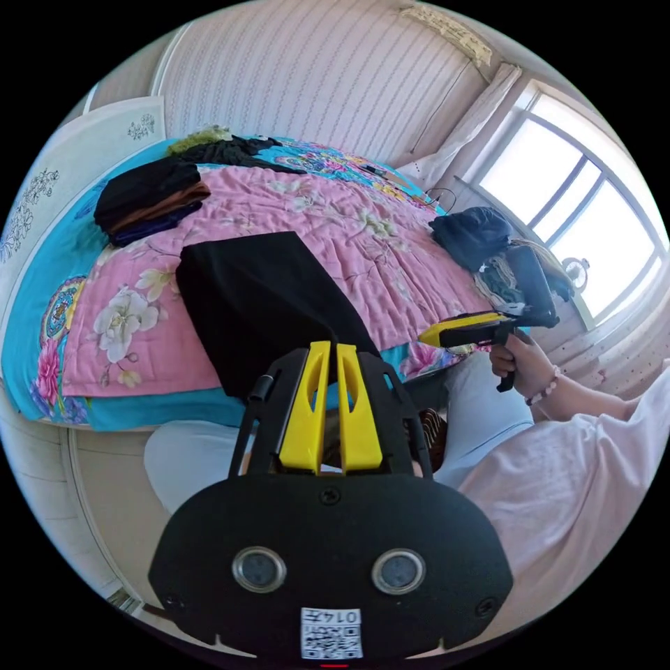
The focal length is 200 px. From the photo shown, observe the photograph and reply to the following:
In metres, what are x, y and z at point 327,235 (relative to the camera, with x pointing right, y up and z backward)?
(-0.029, 0.285, -0.483)

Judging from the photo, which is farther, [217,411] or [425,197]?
[425,197]

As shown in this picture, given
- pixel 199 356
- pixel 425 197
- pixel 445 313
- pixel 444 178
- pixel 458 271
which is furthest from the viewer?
pixel 444 178

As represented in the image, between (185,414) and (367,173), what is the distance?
63.73 inches

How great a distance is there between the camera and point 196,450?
0.698 ft

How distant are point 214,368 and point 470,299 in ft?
2.559

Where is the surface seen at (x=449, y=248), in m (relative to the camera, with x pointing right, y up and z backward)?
(0.494, 0.418, -0.738)

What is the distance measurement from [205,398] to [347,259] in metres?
0.414

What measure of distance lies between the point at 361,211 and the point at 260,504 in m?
0.819

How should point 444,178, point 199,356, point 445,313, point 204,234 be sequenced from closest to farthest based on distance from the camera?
1. point 199,356
2. point 204,234
3. point 445,313
4. point 444,178

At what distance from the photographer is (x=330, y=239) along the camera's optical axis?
479 mm

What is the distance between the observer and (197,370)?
241mm

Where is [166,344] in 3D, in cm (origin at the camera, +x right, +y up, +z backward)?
(-25.5, -0.4, -22.5)

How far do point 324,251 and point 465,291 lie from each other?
53.8 cm

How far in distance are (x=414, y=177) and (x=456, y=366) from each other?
7.404ft

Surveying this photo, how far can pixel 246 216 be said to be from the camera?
1.328 feet

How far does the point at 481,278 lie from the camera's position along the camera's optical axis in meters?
0.723

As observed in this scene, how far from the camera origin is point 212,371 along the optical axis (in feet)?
0.821

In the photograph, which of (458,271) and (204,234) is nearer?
(204,234)

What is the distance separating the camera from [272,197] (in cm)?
49.4

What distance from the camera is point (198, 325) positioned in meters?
0.251

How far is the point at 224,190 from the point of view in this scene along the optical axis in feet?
1.425
